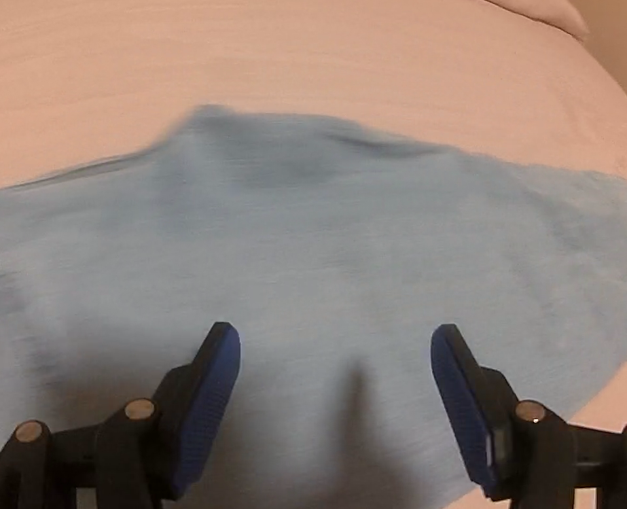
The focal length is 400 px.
Q1. Checking: how far is the spot at pixel <192, 205> from my camera right now, in metres? Reply in plain English.
A1. Estimated at 0.159 m.

Q2. The spot at pixel <532, 243> from the point located at <273, 275>, distance, in metres? Reply in plain English.
A2. Estimated: 0.164 m.

Q3. the point located at <273, 275> or the pink bed located at <339, 52> nearer to camera
Reply in plain English.
A3. Going with the point located at <273, 275>.

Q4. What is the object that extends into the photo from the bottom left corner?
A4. A gripper finger

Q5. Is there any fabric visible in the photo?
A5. Yes, there is.

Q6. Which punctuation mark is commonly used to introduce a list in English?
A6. A colon

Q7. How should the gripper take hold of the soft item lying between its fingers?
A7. Pinch a raised fold gently.

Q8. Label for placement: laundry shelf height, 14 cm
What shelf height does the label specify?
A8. 14 cm

